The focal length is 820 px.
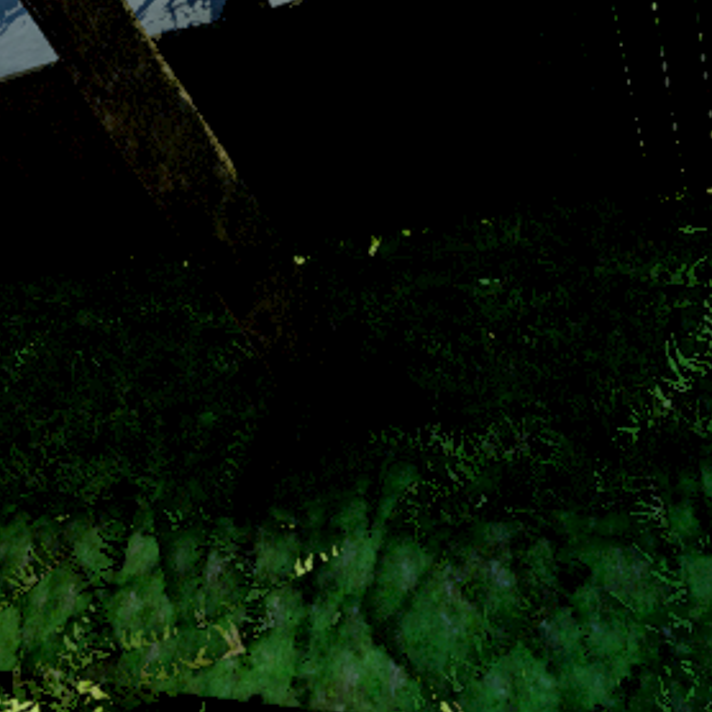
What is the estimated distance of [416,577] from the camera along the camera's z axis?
5.36 meters

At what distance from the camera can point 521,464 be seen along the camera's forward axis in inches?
217

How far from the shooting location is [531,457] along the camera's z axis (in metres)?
5.51

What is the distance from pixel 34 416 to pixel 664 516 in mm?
5213

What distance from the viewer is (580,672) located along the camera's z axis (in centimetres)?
475

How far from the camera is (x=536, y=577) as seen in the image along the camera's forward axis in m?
4.98

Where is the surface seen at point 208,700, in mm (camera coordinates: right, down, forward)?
(-935, 2044, 5556)

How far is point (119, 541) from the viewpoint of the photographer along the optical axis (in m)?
6.32

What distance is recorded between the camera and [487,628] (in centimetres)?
495

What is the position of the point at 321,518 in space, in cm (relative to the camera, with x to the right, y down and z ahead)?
(-25, 102, 582)

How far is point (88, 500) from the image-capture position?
6591 mm

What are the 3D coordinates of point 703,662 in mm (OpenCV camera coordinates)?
(1701, 1445, 4578)

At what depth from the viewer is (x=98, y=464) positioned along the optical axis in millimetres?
6792
